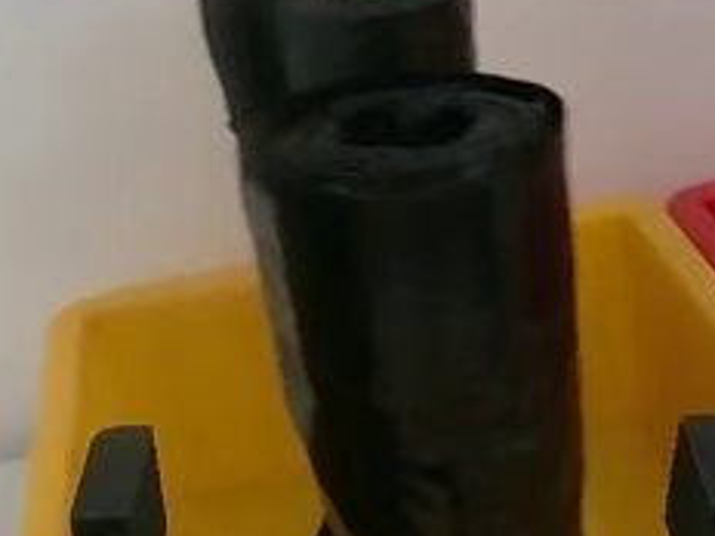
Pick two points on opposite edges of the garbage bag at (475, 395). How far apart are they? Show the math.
Real size ≈ 4.6 cm
Opposite edges: (310, 407), (577, 388)
Apparent size = √((577 - 310)² + (407 - 388)²) = 268 px
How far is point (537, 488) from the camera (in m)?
0.205
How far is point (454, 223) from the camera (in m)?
0.172
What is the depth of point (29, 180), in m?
0.390
